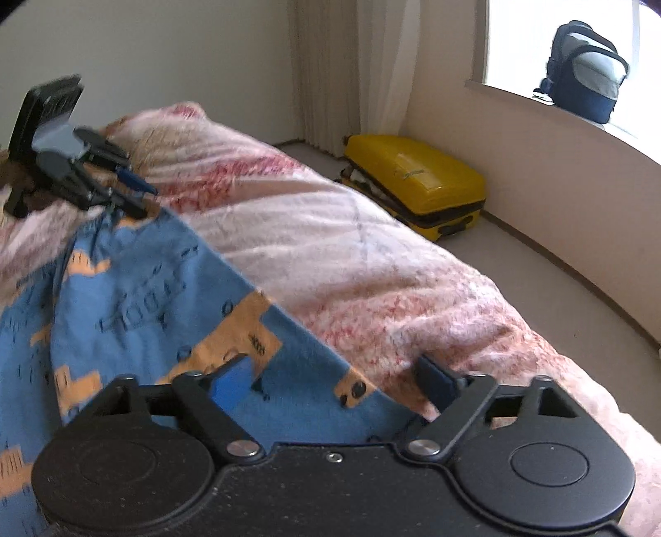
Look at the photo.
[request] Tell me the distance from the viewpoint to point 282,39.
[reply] Roughly 163.4 cm.
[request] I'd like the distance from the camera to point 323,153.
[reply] Approximately 208.0 cm.
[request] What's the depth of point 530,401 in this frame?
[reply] Around 7.0 cm.
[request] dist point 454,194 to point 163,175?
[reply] About 111.3 cm, straight-line.
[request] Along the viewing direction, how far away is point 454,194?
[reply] I'd estimate 115.5 cm.
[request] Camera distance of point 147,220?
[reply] Around 26.1 cm.
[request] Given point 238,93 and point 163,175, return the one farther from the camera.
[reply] Point 238,93, it's more distant.
